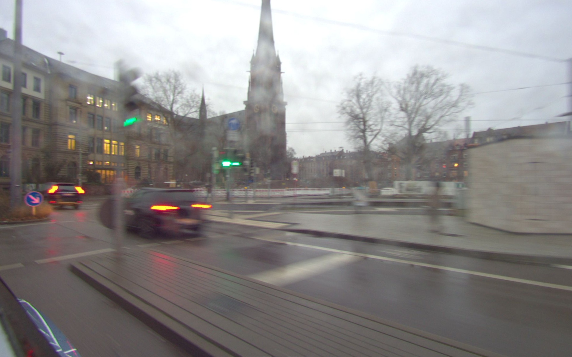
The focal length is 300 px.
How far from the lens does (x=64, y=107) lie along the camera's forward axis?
165ft

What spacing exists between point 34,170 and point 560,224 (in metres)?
56.5

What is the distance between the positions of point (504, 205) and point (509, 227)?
0.67 metres

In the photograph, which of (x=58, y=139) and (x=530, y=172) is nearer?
(x=530, y=172)

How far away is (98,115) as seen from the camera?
2251 inches

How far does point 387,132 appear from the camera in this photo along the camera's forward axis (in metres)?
50.5

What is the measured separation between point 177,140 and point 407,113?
39.5 metres

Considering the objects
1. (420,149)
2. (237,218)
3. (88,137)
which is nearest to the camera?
(237,218)

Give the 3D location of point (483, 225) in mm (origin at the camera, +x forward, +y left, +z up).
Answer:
(10541, -7151, -1664)

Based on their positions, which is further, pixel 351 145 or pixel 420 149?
pixel 351 145

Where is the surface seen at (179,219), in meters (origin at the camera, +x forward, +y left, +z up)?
(7.49, 2.57, -1.03)

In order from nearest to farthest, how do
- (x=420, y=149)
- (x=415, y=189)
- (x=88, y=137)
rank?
1. (x=415, y=189)
2. (x=420, y=149)
3. (x=88, y=137)

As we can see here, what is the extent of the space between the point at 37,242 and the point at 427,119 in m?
54.2

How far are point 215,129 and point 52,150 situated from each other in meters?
24.0

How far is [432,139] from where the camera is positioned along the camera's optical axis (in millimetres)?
48728

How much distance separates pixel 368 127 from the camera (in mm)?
50492

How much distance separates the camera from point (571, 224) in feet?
28.0

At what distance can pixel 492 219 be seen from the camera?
9947mm

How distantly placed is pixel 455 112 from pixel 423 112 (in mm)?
4724

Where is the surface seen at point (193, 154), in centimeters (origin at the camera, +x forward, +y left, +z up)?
(5300, 1575, 399)

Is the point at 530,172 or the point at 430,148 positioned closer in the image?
the point at 530,172

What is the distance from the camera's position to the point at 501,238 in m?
9.26

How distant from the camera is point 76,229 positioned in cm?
1008
